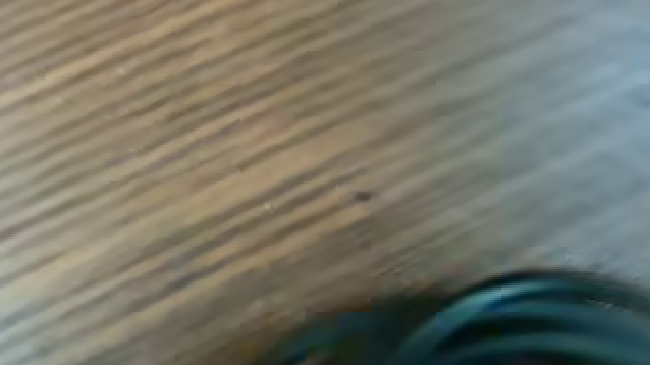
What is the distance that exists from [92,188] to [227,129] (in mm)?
22

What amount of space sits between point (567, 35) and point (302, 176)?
50 mm

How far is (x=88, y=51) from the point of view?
0.321 ft

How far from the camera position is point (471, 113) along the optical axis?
11.0 centimetres

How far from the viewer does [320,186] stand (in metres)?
0.10

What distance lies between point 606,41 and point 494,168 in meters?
0.03

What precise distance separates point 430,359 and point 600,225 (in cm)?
3.8

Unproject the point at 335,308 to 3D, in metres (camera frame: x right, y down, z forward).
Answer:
(0.001, 0.020, 0.104)

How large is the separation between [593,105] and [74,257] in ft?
0.28

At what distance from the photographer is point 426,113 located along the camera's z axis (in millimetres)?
109

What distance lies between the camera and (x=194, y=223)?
10.0cm

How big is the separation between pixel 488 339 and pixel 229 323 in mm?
39

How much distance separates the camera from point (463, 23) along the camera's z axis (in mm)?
111

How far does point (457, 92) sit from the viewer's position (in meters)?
0.11

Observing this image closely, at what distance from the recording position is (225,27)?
0.10 m

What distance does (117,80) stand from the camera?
9.9cm

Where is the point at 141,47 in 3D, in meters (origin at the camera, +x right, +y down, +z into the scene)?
(-0.028, -0.021, 0.100)

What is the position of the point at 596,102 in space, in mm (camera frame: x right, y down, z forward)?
(44, -13, 115)
